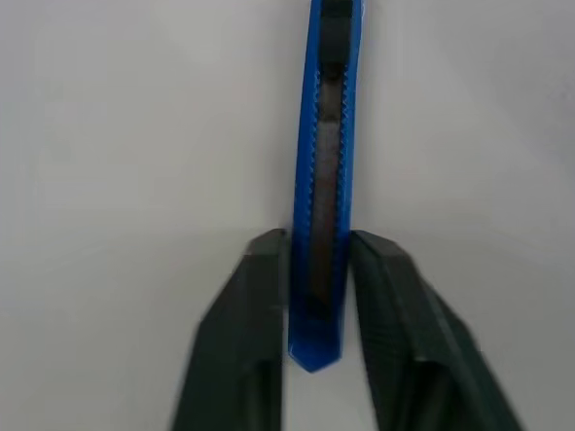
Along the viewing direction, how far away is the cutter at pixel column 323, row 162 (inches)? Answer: 3.9 in
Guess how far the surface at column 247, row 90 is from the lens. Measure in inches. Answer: 4.3 in
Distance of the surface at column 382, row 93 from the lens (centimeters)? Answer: 10.6 cm
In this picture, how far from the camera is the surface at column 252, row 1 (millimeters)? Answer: 110 mm
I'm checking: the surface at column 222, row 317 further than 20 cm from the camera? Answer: No
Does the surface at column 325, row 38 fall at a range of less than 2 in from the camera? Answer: No
